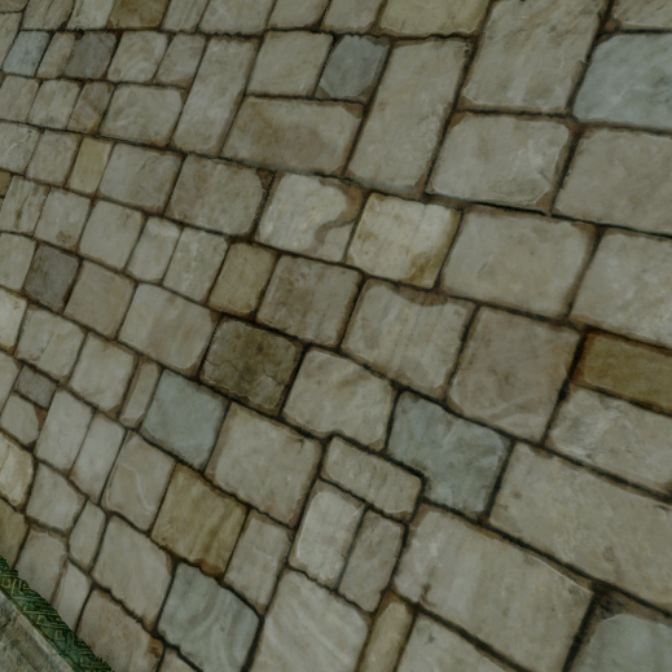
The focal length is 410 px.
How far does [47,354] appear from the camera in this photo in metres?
2.41

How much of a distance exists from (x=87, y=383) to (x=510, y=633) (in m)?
2.23

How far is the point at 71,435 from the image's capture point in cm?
222

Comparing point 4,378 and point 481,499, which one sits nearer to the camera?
point 481,499

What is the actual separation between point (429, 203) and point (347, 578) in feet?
4.82

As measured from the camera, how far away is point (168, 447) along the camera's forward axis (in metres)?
1.96

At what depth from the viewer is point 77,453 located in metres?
2.19

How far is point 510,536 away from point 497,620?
10.5 inches

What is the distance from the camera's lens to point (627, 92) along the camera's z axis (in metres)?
1.43

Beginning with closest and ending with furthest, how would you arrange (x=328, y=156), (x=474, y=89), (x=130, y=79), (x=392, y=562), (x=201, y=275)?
(x=392, y=562), (x=474, y=89), (x=328, y=156), (x=201, y=275), (x=130, y=79)

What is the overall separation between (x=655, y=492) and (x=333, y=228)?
1.45m

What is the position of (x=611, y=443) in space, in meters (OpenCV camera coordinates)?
(0.86, 0.33, 1.28)

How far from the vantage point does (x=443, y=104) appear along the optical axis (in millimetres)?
1688

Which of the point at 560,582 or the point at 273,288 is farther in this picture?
the point at 273,288

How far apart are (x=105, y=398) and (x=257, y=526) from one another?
1.09m

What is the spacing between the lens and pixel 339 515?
5.22ft

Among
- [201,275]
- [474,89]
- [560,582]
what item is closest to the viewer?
[560,582]

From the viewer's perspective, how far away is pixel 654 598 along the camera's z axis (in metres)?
1.18

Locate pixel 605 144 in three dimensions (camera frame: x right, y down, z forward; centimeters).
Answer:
(93, -66, 143)

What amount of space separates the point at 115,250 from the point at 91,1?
1.89 meters

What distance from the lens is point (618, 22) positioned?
147 centimetres

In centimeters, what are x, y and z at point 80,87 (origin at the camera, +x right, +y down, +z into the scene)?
(-165, -161, 271)

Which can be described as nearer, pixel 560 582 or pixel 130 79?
pixel 560 582
